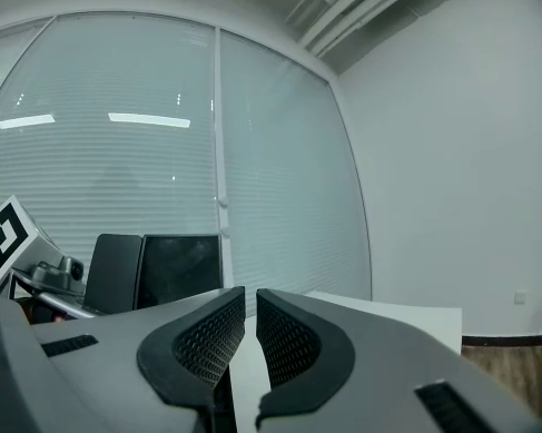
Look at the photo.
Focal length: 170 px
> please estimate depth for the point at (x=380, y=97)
113.3cm.
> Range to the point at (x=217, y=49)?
64.7cm.
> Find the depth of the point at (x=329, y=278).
88.7cm.
